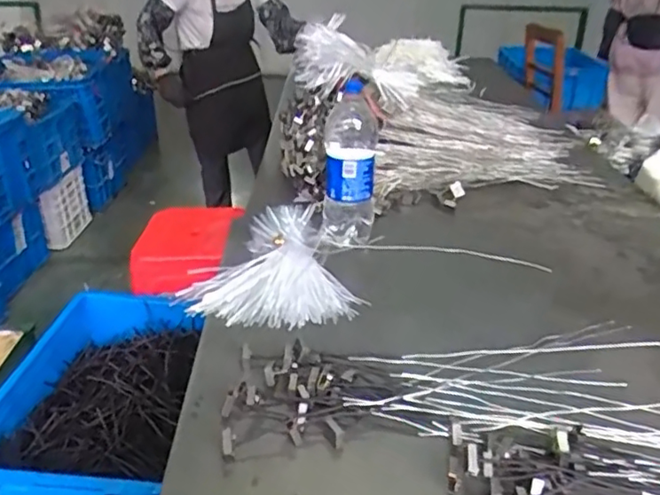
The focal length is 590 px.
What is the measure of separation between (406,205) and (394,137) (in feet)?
1.10

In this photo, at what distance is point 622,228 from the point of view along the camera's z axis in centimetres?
129.7

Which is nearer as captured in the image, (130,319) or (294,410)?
(294,410)

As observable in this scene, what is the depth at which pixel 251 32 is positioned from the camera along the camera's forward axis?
2.79m

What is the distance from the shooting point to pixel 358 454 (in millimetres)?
765

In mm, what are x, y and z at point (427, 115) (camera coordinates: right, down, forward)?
(302, -409, 1845)

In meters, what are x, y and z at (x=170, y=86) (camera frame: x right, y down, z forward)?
(-0.663, -0.670, 2.472)

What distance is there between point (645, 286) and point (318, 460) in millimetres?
659

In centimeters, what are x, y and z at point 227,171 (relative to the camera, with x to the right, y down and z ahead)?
(-47.4, -35.1, 274.8)

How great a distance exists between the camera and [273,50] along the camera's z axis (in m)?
2.81

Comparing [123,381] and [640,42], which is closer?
[123,381]

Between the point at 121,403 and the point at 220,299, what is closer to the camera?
the point at 220,299

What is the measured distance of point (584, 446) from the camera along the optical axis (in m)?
0.75

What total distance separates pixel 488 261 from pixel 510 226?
0.18 m

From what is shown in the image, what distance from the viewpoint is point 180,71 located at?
8.277 ft

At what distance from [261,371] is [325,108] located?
1.06 metres

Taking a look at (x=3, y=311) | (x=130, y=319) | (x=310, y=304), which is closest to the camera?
(x=310, y=304)

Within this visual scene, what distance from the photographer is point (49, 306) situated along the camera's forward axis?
2.58 metres

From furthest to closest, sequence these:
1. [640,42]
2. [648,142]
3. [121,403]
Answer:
[640,42] → [648,142] → [121,403]

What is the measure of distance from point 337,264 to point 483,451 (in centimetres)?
59.8

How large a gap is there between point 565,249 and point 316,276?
20.47 inches

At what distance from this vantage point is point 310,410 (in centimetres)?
79.0

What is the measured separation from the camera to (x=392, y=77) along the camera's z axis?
1764 millimetres
